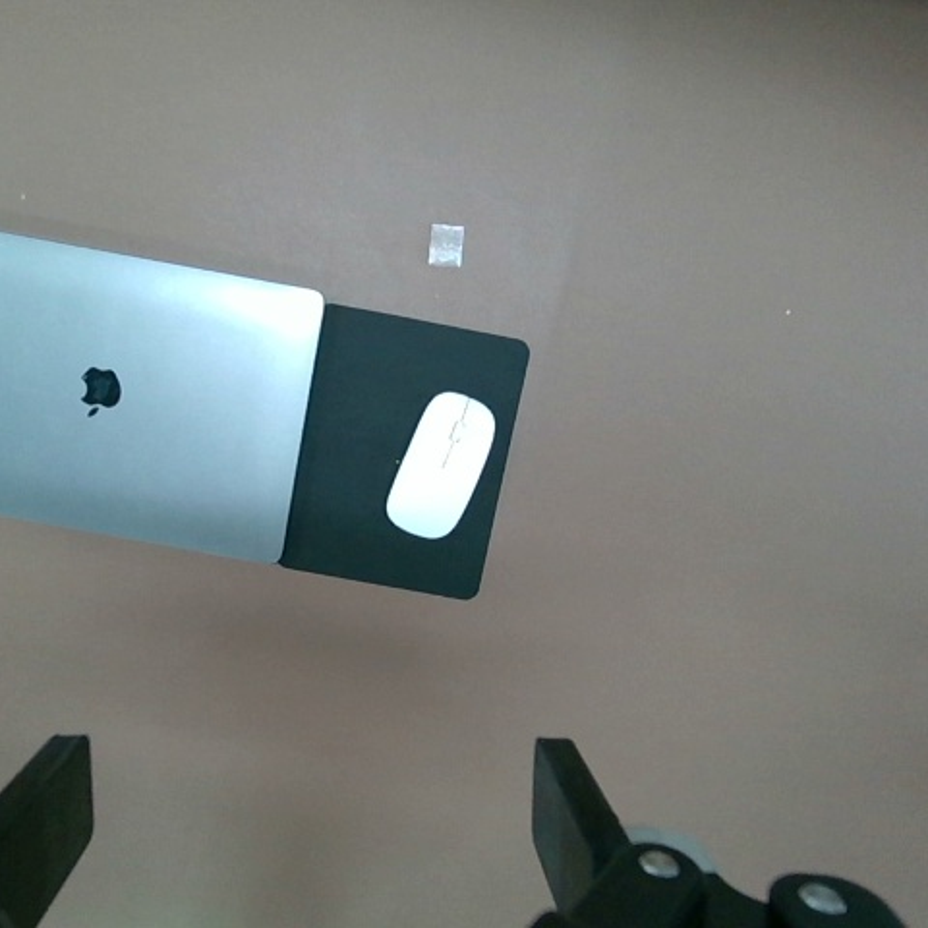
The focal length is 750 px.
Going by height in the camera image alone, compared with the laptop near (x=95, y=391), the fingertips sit lower.
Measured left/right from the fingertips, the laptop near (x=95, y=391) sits 18.3 centimeters to the left.
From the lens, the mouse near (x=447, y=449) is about 56.9 centimeters away.
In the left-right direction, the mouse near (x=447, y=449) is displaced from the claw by 7.5 centimeters to the right.
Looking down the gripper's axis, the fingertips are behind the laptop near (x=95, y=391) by 38.6 centimeters.
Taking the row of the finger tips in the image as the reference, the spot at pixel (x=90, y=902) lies below it.
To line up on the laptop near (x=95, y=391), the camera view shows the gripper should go up.
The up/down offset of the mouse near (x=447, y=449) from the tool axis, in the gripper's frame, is 4.4 centimeters up.
